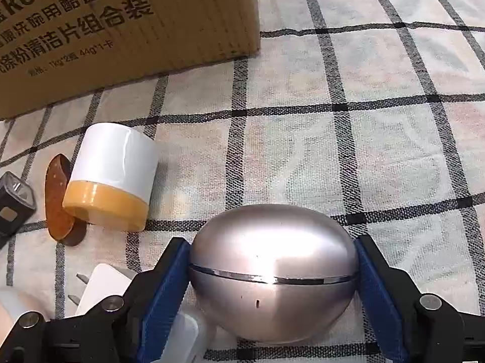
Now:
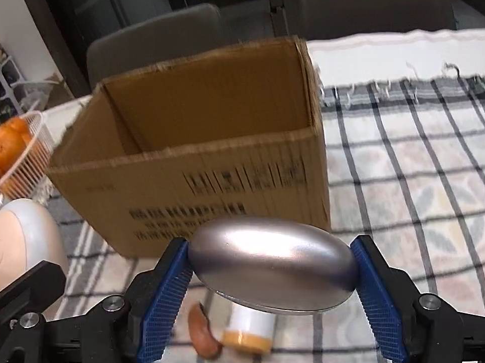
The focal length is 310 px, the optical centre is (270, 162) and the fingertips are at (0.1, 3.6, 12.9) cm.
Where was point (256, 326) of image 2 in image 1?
[116, 173]
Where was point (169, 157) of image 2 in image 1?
out of view
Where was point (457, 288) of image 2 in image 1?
[479, 121]
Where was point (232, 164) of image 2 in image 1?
out of view
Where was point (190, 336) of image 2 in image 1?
[46, 210]
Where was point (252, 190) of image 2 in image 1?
out of view
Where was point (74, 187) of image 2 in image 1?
out of view
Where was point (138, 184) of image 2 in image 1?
out of view
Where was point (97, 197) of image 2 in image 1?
out of view
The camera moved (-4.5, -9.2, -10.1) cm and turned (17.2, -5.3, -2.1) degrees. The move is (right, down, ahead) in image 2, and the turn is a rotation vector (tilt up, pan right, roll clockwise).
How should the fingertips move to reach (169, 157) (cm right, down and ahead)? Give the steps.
Match in image 1: out of view, so can't triangulate
Estimated depth ≈ 18.9 cm
Right of the camera = (x - centre x) × depth / focal length = (169 - 270) × 18.9 / 310 = -6.2 cm
Down from the camera = (y - centre y) × depth / focal length = (157 - 162) × 18.9 / 310 = -0.3 cm
From the fingertips = (right, down, depth) - fingertips = (-6.2, -0.3, 18.9) - (0.1, 3.6, 12.9) = (-6.3, -3.9, 6.0) cm
Would the fingertips close on that exact spot? no
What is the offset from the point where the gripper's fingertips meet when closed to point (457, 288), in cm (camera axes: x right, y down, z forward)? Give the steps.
Match in image 1: (479, 121)
Lens distortion: too large to triangulate
Estimated depth ≈ 22.6 cm
Right of the camera ≈ 16.9 cm
Down from the camera ≈ 11.4 cm
From the fingertips = (right, down, depth) - fingertips = (16.9, 11.4, 22.6) - (0.1, 3.6, 12.9) = (16.8, 7.8, 9.7) cm
Would the fingertips close on that exact spot? no
